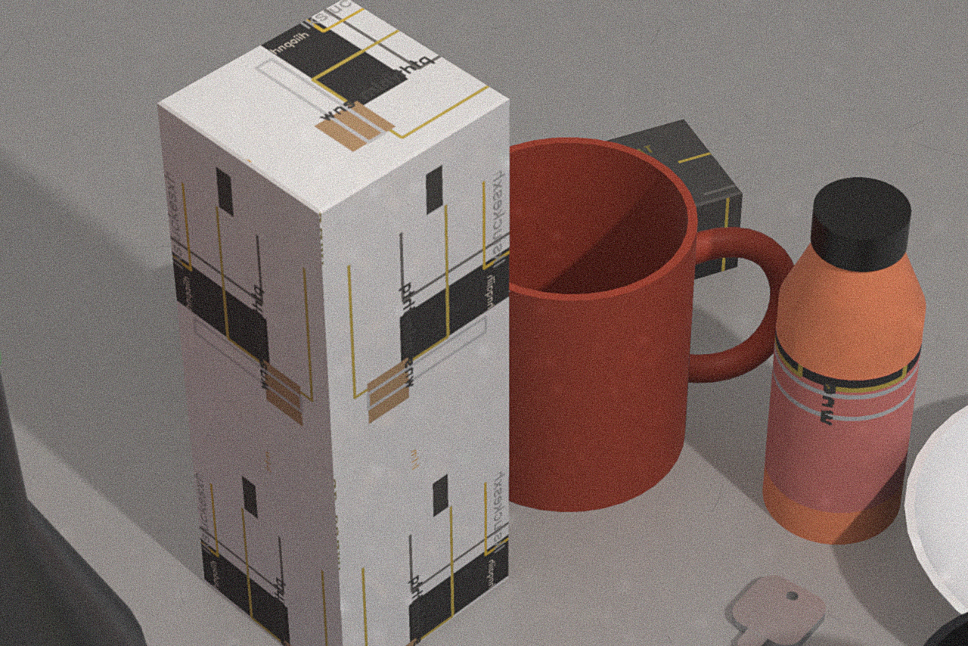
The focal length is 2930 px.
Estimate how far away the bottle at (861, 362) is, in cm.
92.3
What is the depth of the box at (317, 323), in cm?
87.3
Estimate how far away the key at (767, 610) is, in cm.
92.4
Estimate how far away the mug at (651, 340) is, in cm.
98.3
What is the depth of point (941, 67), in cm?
115.6
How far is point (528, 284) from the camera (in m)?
1.01
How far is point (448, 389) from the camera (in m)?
0.87
